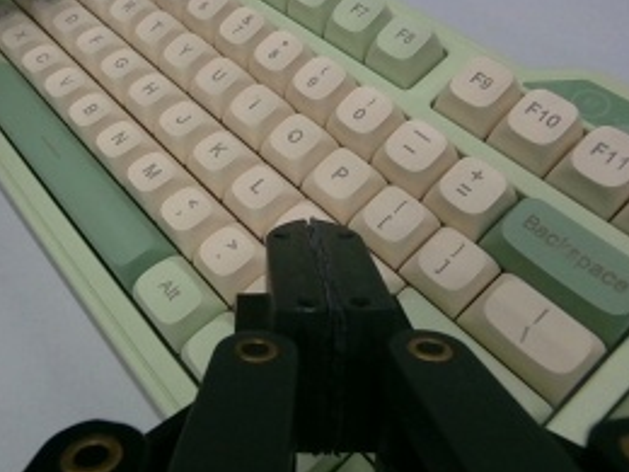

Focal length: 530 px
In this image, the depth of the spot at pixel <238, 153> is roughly 15.5 centimeters.
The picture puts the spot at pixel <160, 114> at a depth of 16.8 centimeters.
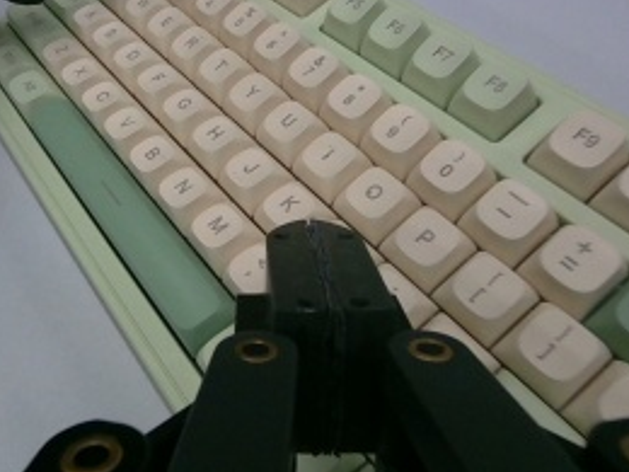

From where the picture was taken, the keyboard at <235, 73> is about 17.7 centimeters away.
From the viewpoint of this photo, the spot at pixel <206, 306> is 13.8 centimeters away.
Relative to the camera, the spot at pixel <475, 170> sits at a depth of 14.1 centimeters.
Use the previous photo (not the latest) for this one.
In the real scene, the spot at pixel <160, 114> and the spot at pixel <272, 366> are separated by 12.5 centimeters, point to point.
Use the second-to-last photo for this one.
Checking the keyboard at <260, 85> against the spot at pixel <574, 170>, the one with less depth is the spot at pixel <574, 170>.
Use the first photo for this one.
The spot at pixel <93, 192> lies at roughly 15.5 centimeters from the camera.
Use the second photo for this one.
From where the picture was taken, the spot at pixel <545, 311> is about 12.4 centimeters away.
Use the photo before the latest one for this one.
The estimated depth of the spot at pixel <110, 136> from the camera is 16.3 centimeters.
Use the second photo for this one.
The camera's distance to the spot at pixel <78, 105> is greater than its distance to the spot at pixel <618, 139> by 5.2 centimeters.
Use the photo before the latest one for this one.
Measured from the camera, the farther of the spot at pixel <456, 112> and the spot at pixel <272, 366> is the spot at pixel <456, 112>.
